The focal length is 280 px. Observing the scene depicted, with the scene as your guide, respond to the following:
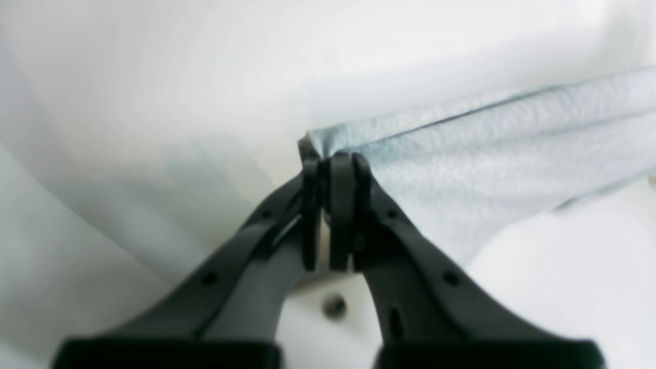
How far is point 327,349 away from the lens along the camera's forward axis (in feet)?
2.088
